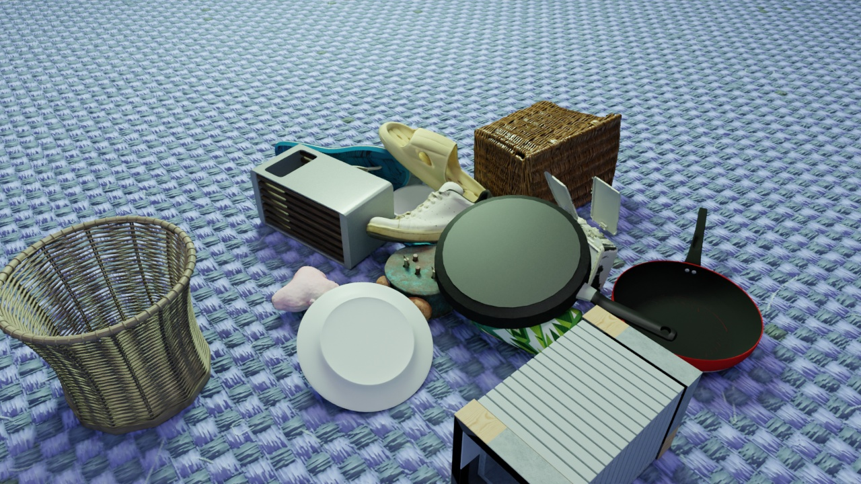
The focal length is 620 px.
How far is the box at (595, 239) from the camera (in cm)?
97.1
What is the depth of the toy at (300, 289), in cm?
95.8
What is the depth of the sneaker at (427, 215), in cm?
103.6
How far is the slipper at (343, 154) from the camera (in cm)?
118.0
